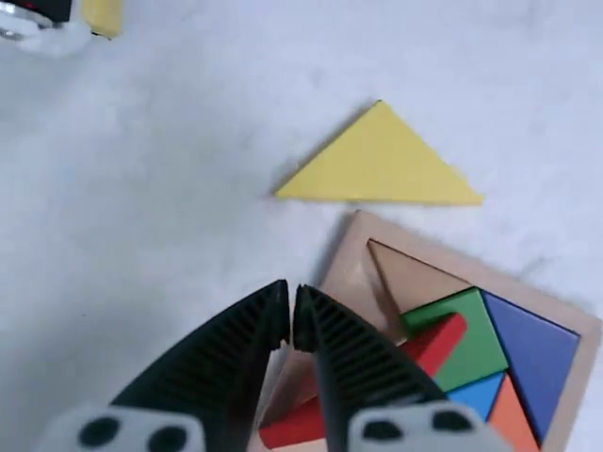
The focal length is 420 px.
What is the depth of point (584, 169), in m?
0.20
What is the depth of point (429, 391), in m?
0.08
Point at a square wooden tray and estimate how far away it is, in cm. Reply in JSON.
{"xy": [351, 273], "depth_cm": 18.7}
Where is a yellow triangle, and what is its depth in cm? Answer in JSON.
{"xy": [382, 165], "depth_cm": 18.9}
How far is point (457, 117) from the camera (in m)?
0.20
